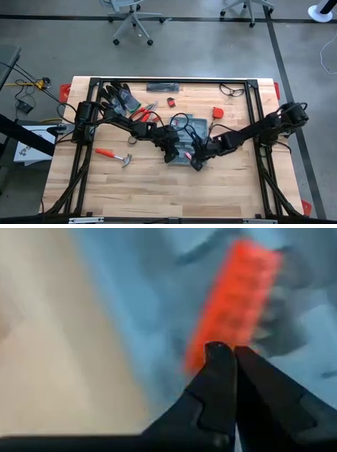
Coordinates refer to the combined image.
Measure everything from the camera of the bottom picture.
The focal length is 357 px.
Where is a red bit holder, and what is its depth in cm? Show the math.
Location: (232, 307)
Endpoints: (206, 302), (258, 322)
Apparent span = √((258 - 206)² + (322 - 302)²) = 56 px
Physical span ≈ 2.1 cm
Depth = focal length · physical span / apparent span = 357 · 2.1 / 56 = 13.4 cm
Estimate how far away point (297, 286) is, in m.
0.138
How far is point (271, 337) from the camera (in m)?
0.136
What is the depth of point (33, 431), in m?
0.174
